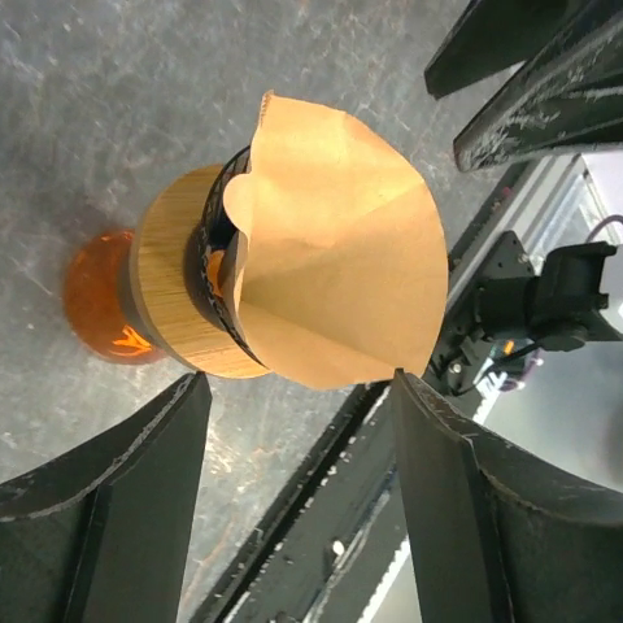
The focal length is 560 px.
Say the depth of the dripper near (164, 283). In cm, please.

Depth: 23.8cm.

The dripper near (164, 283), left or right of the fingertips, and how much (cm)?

About 5.8cm to the left.

